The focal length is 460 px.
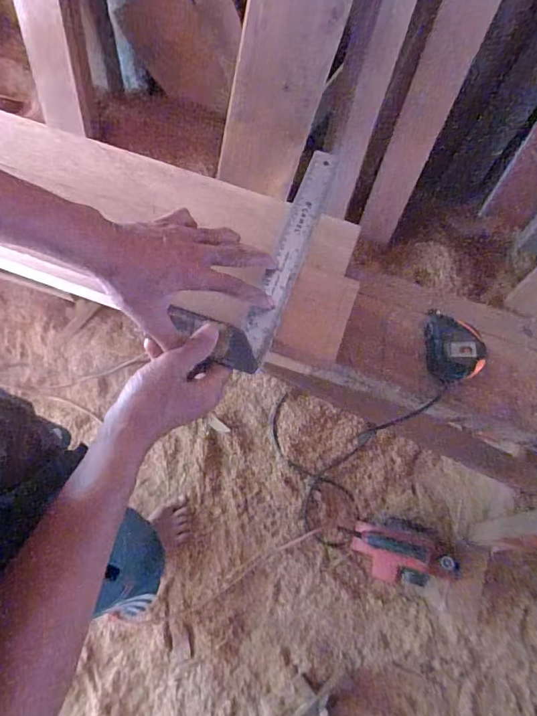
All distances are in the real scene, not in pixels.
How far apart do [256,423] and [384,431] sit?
1.095 feet

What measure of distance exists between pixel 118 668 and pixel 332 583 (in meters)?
0.531

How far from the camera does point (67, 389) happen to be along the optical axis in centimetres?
126.7

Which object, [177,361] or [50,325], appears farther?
[50,325]

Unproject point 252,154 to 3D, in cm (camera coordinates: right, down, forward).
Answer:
(-3.7, -48.2, 110.0)

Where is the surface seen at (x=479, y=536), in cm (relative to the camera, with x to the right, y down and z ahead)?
(51.1, 43.3, 112.8)

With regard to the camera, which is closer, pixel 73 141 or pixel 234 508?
pixel 73 141

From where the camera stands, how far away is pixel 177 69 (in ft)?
4.216

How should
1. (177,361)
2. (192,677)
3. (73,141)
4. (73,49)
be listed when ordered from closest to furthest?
(177,361) → (73,141) → (192,677) → (73,49)

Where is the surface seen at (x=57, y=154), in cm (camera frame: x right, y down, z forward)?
(-28.0, -26.9, 61.6)

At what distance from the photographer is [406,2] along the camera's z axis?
0.856 meters

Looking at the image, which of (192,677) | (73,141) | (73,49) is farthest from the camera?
(73,49)

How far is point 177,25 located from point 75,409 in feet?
3.437

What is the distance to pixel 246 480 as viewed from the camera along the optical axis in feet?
3.985

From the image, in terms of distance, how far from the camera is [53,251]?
368 mm

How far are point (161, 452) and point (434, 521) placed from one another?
72.5 cm

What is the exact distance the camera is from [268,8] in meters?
0.887

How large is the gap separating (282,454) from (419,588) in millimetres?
460

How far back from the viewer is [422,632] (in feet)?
3.629

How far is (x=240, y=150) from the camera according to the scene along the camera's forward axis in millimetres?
1101

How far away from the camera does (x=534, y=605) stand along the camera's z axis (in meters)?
1.119

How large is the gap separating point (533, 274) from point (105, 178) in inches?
42.76

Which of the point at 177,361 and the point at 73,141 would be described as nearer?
the point at 177,361
